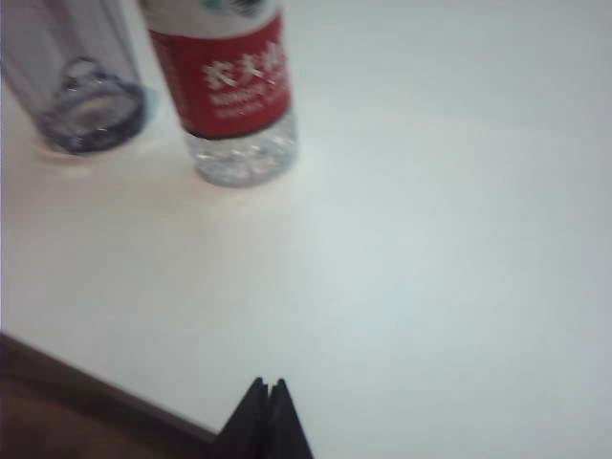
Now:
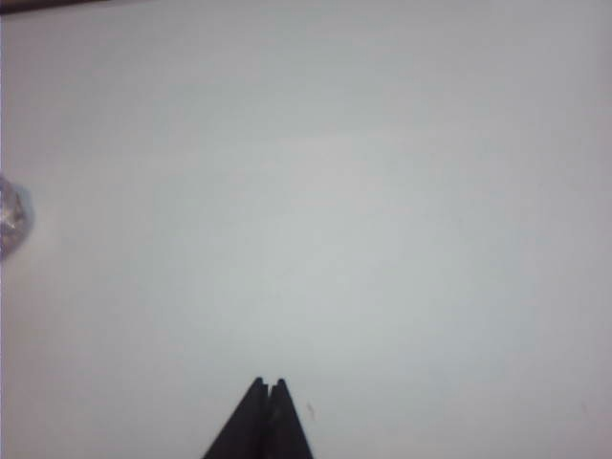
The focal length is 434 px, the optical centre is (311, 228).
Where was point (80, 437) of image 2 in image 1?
[351, 420]
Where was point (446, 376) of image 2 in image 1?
out of view
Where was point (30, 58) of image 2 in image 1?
out of view
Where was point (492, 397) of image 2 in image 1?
out of view
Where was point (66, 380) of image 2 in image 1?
[334, 344]
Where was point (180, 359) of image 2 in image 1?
[468, 374]
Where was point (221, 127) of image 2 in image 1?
[510, 103]
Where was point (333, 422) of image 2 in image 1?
out of view
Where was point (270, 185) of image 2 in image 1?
[579, 192]
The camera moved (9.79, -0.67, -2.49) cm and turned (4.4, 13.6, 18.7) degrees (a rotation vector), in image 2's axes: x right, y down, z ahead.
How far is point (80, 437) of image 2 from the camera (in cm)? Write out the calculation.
Match in image 1: (351, 420)
Lens distortion: small
With the camera's turn undone = (351, 420) rotated by (-4.4, -13.6, -18.7) degrees = (316, 451)
Shift in x = 316 - 80 = 236 px
Pixels from centre = 316 - 311 = 5 px
Depth = (focal length · move right - pixels from centre · move ahead) / shift = (434 · 9.79 - 5 · (-2.49)) / 236 = (4248.86 - (-12.45)) / 236 = 4261.31 / 236 = 18.1 cm
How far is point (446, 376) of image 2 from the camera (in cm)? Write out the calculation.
Match in image 1: out of view, so can't triangulate
Estimated depth ≈ 18.0 cm
